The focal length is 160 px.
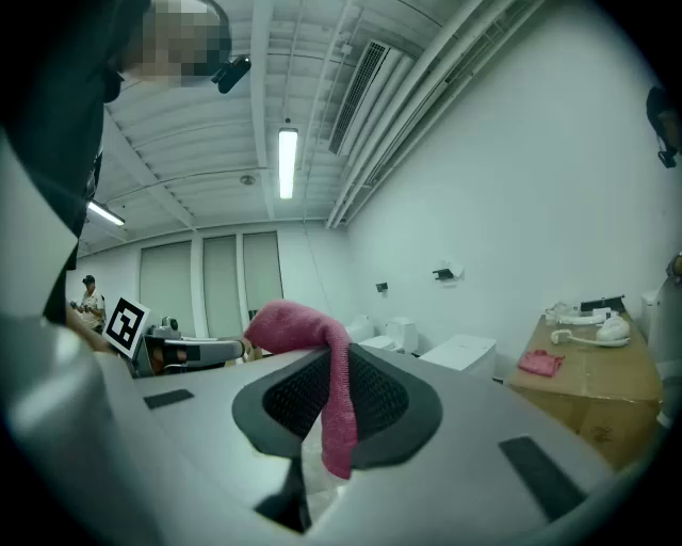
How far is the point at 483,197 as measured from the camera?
932 mm

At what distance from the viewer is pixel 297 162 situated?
1.80 meters

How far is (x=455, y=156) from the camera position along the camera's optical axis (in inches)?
41.32

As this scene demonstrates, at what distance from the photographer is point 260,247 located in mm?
3123

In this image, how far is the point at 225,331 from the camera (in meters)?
2.67

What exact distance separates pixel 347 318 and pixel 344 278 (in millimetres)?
816

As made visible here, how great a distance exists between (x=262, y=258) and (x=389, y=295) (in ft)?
8.27

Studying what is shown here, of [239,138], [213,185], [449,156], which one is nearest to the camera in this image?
[449,156]

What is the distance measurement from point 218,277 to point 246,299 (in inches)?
29.97

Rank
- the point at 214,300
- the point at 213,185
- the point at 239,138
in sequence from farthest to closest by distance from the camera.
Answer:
the point at 214,300 → the point at 213,185 → the point at 239,138

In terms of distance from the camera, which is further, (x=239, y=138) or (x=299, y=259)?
(x=299, y=259)

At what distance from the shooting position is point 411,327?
1603 millimetres

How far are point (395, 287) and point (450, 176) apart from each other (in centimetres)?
146.7

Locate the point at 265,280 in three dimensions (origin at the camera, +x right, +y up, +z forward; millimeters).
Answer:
(-1510, -215, 3038)

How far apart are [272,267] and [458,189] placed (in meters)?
3.18

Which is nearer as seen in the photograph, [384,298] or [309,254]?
[384,298]

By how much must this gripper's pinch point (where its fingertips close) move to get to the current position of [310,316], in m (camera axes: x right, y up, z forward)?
(-0.015, 0.020, 0.006)

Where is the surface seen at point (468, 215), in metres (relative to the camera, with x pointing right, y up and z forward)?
(1.032, 0.443, 1.085)

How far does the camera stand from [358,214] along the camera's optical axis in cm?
293.3

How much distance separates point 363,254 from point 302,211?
155.7cm

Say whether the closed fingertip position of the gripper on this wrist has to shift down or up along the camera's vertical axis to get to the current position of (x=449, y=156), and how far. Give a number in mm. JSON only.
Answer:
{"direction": "up", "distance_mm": 1069}

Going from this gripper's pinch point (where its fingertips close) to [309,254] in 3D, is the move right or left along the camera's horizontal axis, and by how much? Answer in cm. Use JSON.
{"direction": "left", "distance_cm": 65.9}

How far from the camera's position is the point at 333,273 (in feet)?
10.91

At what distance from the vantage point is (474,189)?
0.98m

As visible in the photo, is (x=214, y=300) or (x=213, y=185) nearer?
(x=213, y=185)

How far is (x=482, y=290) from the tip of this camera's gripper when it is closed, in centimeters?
146.6

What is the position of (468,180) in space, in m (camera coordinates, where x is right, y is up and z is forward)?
(1.023, 0.723, 1.010)
